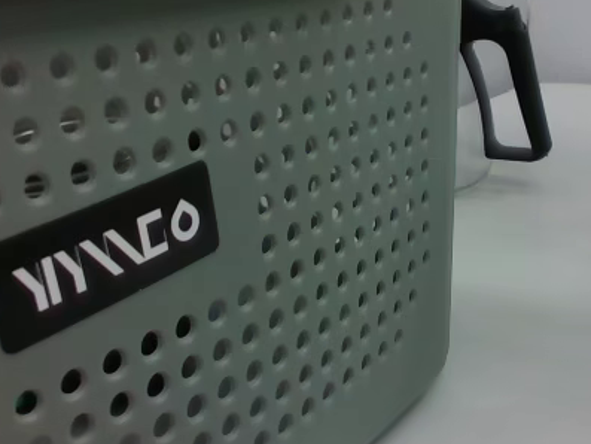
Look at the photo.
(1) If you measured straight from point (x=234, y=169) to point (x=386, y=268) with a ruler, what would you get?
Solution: About 78 millimetres apart.
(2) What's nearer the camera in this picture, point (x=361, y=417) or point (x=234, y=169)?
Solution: I'd say point (x=234, y=169).
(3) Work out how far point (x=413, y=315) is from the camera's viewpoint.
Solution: 291 millimetres or so.
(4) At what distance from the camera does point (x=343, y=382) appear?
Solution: That's 260 millimetres.
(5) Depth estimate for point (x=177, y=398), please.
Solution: Roughly 206 millimetres from the viewpoint.
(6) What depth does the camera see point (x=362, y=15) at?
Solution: About 241 millimetres.
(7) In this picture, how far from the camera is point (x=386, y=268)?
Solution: It's 270 millimetres away.
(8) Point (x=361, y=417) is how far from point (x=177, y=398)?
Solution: I get 84 millimetres.
